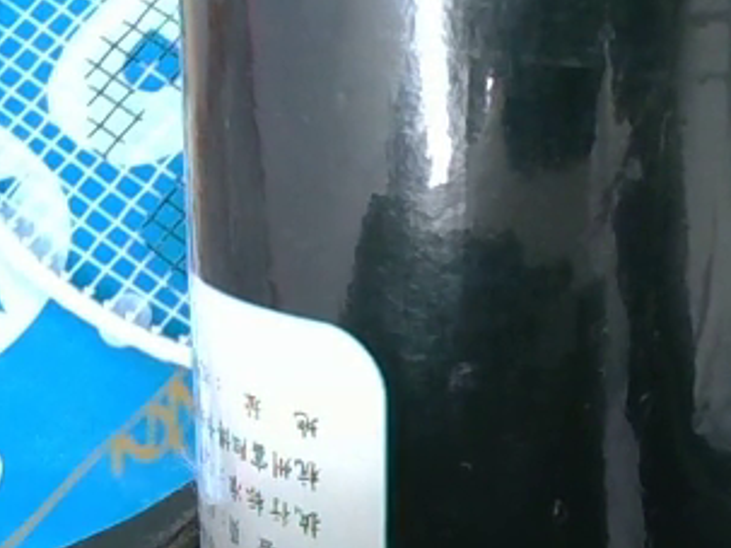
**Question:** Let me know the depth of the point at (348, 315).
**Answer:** Roughly 8.2 centimetres.

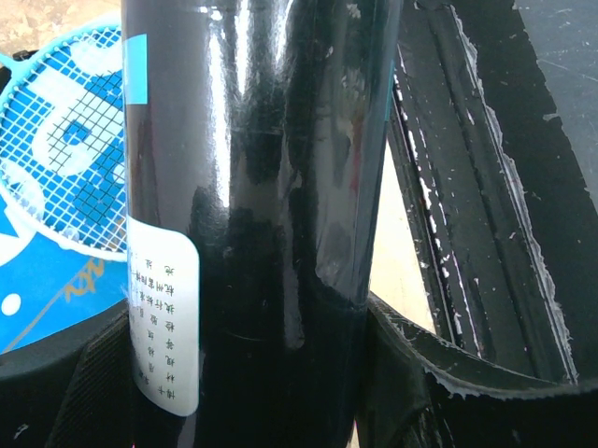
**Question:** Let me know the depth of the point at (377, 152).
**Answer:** Roughly 8.8 centimetres.

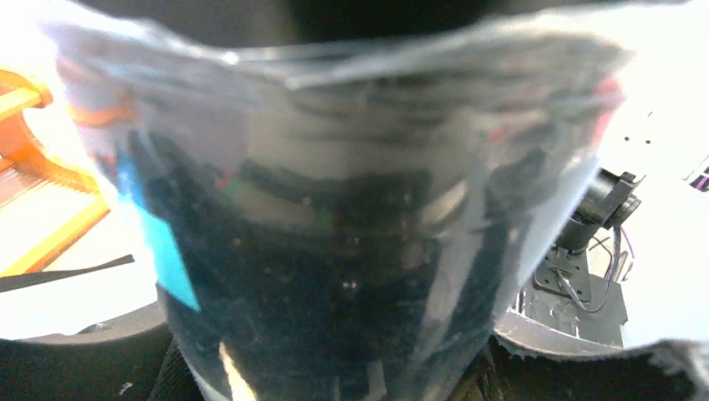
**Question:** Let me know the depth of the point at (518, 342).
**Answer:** Roughly 7.2 centimetres.

